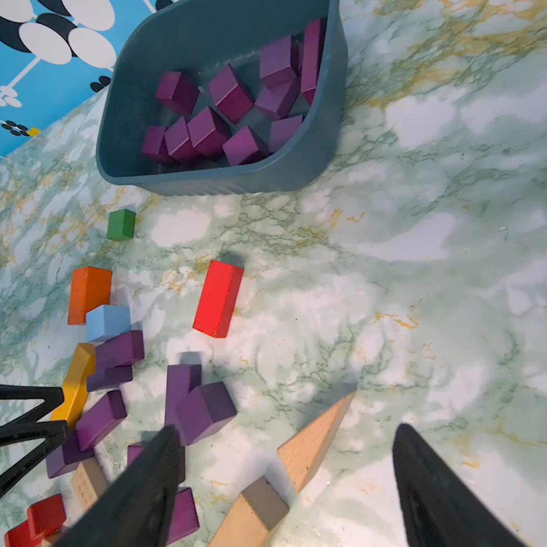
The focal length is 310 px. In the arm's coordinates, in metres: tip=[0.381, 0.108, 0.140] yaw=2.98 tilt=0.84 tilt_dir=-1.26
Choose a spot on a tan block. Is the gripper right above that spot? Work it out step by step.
Tan block: pixel (259, 509)
Going straight down, the gripper lands at: (365, 395)
Error right in the image ≈ -0.069 m
Error up in the image ≈ -0.068 m
Image right, in the arm's axes = (cos(yaw), sin(yaw)) = (cos(2.98), sin(2.98)) = (-0.987, 0.161)
Image up, in the arm's axes = (-sin(yaw), cos(yaw)) = (-0.161, -0.987)
Move = error right × image right + error up × image up = -0.069 × (-0.987, 0.161) + (-0.068) × (-0.161, -0.987) = (0.079, 0.056) m
New position = tip + move = (0.381, 0.108) + (0.079, 0.056) = (0.460, 0.164) m
Distance to move = √(0.079² + 0.056²) = 0.097 m
Lined up (within 0.02 m)? 0.097 ≥ 0.02, so no
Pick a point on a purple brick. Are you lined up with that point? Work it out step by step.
Purple brick: pixel (107, 413)
Going straight down, the gripper lands at: (365, 395)
Error right in the image ≈ -0.250 m
Error up in the image ≈ -0.030 m
Image right, in the arm's axes = (cos(yaw), sin(yaw)) = (cos(2.98), sin(2.98)) = (-0.987, 0.161)
Image up, in the arm's axes = (-sin(yaw), cos(yaw)) = (-0.161, -0.987)
Move = error right × image right + error up × image up = -0.250 × (-0.987, 0.161) + (-0.030) × (-0.161, -0.987) = (0.252, -0.011) m
New position = tip + move = (0.381, 0.108) + (0.252, -0.011) = (0.633, 0.097) m
Distance to move = √(0.252² + (-0.011)²) = 0.252 m
Lined up (within 0.02 m)? 0.252 ≥ 0.02, so no
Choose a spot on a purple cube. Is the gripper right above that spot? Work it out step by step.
Purple cube: pixel (232, 99)
Going straight down, the gripper lands at: (365, 395)
Error right in the image ≈ -0.101 m
Error up in the image ≈ 0.240 m
Image right, in the arm's axes = (cos(yaw), sin(yaw)) = (cos(2.98), sin(2.98)) = (-0.987, 0.161)
Image up, in the arm's axes = (-sin(yaw), cos(yaw)) = (-0.161, -0.987)
Move = error right × image right + error up × image up = -0.101 × (-0.987, 0.161) + 0.240 × (-0.161, -0.987) = (0.061, -0.253) m
New position = tip + move = (0.381, 0.108) + (0.061, -0.253) = (0.442, -0.145) m
Distance to move = √(0.061² + (-0.253)²) = 0.260 m
Lined up (within 0.02 m)? 0.260 ≥ 0.02, so no
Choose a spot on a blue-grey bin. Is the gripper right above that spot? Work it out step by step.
Blue-grey bin: pixel (198, 35)
Going straight down, the gripper lands at: (365, 395)
Error right in the image ≈ -0.133 m
Error up in the image ≈ 0.310 m
Image right, in the arm's axes = (cos(yaw), sin(yaw)) = (cos(2.98), sin(2.98)) = (-0.987, 0.161)
Image up, in the arm's axes = (-sin(yaw), cos(yaw)) = (-0.161, -0.987)
Move = error right × image right + error up × image up = -0.133 × (-0.987, 0.161) + 0.310 × (-0.161, -0.987) = (0.081, -0.327) m
New position = tip + move = (0.381, 0.108) + (0.081, -0.327) = (0.462, -0.219) m
Distance to move = √(0.081² + (-0.327)²) = 0.337 m
Lined up (within 0.02 m)? 0.337 ≥ 0.02, so no
